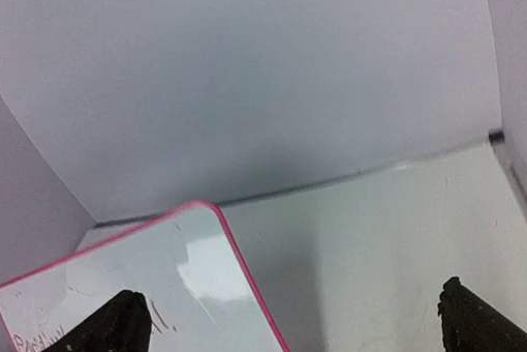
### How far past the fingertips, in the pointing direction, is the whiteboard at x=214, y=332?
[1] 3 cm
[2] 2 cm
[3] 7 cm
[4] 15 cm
[4] 15 cm

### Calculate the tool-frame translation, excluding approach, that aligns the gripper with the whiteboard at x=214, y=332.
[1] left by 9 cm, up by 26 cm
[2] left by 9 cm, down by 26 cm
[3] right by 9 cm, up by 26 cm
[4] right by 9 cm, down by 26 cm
[2] left by 9 cm, down by 26 cm

